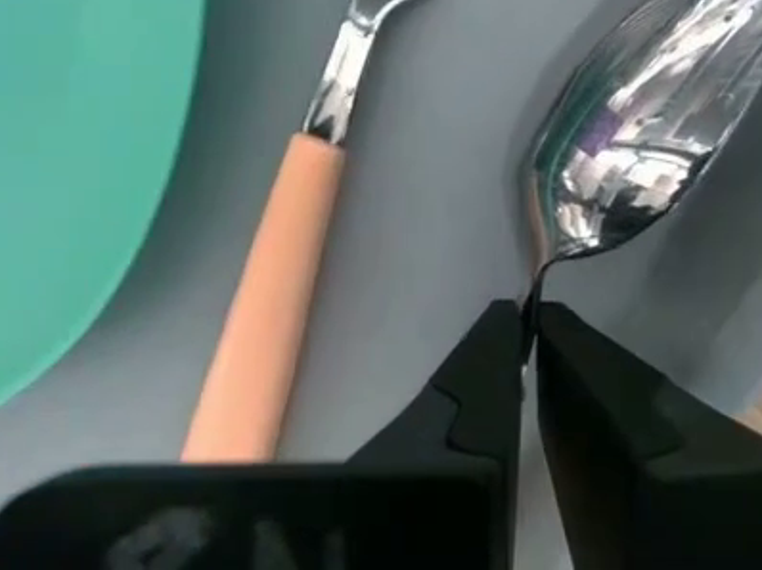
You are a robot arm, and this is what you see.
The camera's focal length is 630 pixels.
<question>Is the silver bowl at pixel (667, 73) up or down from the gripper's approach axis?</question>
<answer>Up</answer>
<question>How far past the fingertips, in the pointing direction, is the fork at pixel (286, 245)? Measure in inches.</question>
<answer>0.9 in</answer>
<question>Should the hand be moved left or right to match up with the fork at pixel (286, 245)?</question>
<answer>Left</answer>
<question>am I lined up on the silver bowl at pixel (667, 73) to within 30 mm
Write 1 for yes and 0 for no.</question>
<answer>0</answer>
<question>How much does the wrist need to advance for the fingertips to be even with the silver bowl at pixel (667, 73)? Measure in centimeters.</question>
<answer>0.7 cm</answer>
